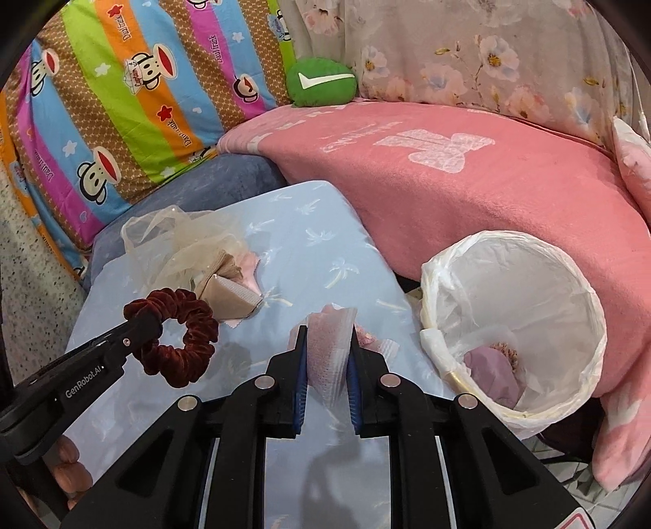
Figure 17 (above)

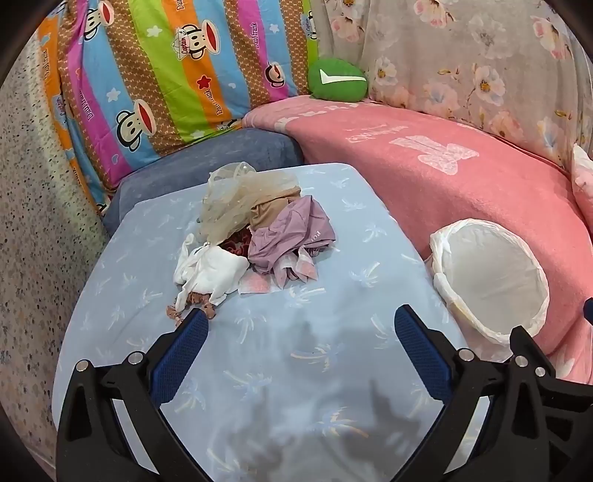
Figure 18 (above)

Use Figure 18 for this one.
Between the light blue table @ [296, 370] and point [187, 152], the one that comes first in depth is the light blue table @ [296, 370].
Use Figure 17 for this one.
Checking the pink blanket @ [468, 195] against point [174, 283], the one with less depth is point [174, 283].
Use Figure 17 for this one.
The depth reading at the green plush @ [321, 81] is 96.1 centimeters.
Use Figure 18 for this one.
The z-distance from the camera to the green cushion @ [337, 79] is 104.4 centimeters.
